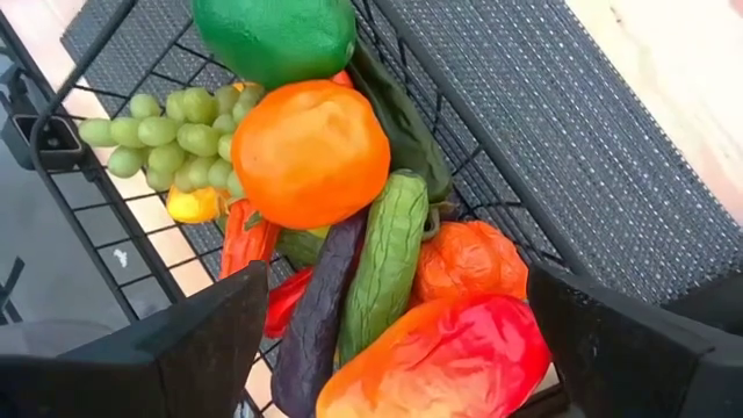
> If the gripper ignored the item closer to the image's bottom edge, which of the green round fruit @ (282, 42) or the round orange toy fruit @ (310, 144) would it pick?
1. the green round fruit
2. the round orange toy fruit
1
> Suppose the wrist-camera picture is spun 180 degrees. Of the round orange toy fruit @ (310, 144) or the green round fruit @ (282, 42), which ends up closer to the image's top?
1. the green round fruit
2. the round orange toy fruit
2
